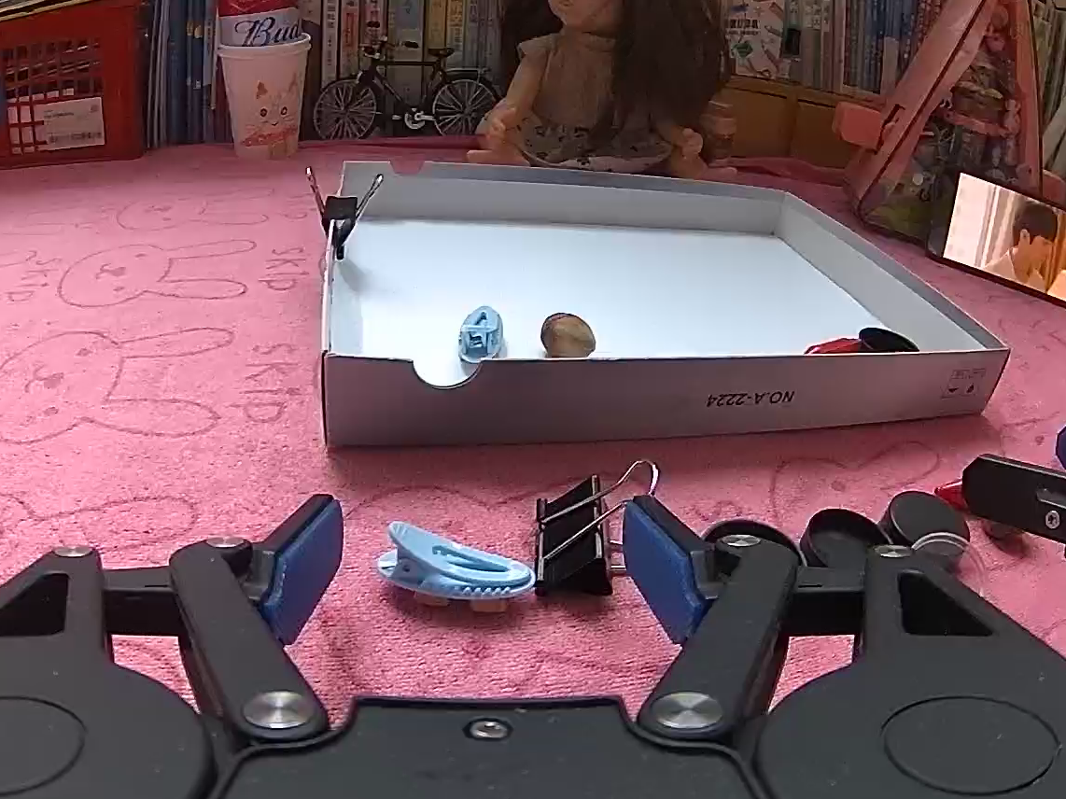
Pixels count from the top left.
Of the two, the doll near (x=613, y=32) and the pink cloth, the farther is the doll.
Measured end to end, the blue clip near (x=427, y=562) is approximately 0.034 meters.
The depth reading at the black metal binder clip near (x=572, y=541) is 0.177 meters.
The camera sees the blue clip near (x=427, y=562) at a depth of 0.164 meters.
